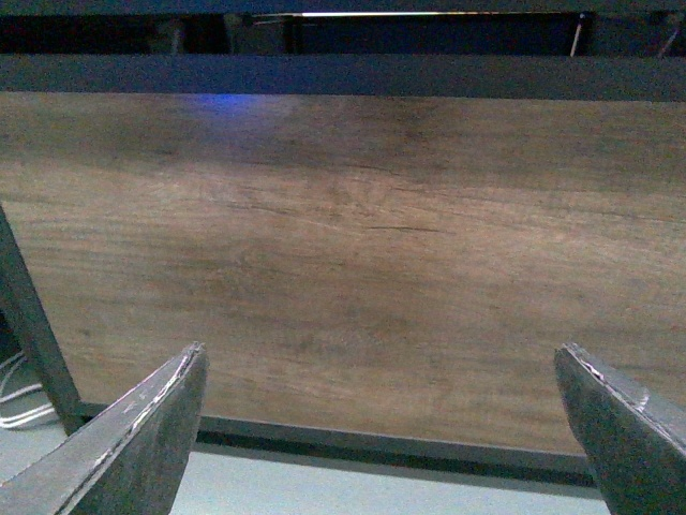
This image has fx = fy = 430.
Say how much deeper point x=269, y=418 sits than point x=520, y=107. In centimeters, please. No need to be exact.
roughly 23 cm
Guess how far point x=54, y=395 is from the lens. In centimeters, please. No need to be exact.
roughly 57 cm
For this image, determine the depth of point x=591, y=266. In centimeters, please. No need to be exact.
roughly 41 cm
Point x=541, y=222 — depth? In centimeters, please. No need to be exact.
roughly 39 cm
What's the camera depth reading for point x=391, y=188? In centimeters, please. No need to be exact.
roughly 40 cm
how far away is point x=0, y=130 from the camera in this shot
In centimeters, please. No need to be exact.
roughly 42 cm
